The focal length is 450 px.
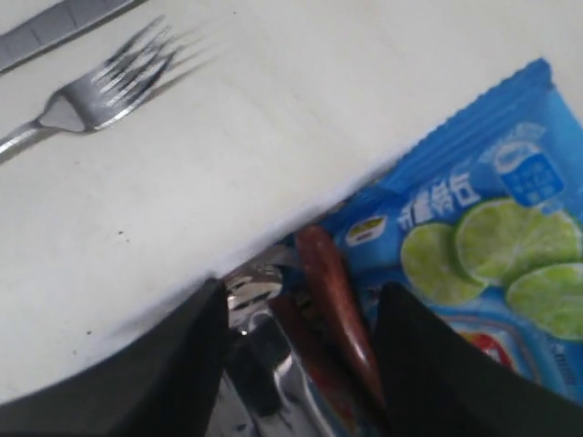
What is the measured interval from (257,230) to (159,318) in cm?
5.9

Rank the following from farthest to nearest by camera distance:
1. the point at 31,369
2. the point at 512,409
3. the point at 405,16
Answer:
the point at 405,16
the point at 31,369
the point at 512,409

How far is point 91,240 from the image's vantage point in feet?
0.660

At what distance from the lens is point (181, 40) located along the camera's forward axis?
21.6 cm

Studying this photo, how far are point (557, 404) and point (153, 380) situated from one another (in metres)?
0.059

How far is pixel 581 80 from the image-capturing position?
0.803 ft

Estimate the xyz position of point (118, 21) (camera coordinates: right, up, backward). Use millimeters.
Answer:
(-80, 84, -212)

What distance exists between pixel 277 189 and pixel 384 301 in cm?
11.5

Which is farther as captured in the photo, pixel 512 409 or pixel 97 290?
pixel 97 290

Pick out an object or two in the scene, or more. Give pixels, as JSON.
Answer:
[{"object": "steel cup", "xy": [256, 290]}, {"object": "reddish-brown wooden spoon", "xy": [332, 299]}]

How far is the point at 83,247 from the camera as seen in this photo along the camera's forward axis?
0.200m

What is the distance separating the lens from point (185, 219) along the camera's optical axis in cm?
20.8

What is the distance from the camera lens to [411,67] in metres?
0.232

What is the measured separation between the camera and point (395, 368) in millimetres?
101

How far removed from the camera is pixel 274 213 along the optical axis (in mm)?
215

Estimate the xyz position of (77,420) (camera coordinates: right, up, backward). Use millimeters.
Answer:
(-25, -26, -54)

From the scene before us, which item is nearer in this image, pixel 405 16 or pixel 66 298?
pixel 66 298

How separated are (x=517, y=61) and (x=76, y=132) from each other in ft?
0.737
